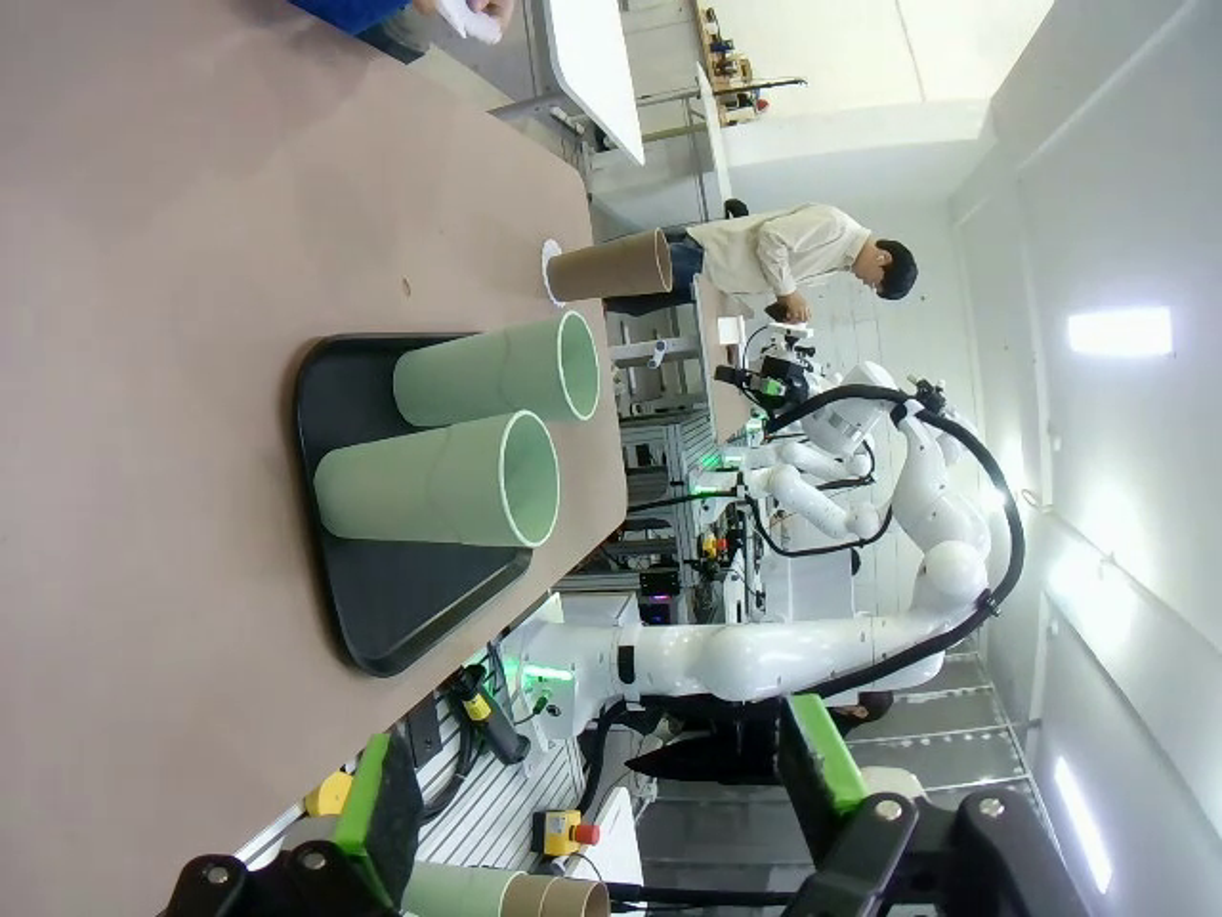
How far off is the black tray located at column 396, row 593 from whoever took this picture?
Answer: about 55.9 centimeters
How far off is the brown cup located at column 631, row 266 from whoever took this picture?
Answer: about 89.0 centimeters
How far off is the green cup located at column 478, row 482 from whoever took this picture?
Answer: about 41.1 centimeters
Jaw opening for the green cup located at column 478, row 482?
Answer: about 7.3 centimeters
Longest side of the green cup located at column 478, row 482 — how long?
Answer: about 17.1 centimeters
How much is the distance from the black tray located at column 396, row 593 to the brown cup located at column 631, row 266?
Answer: about 54.3 centimeters
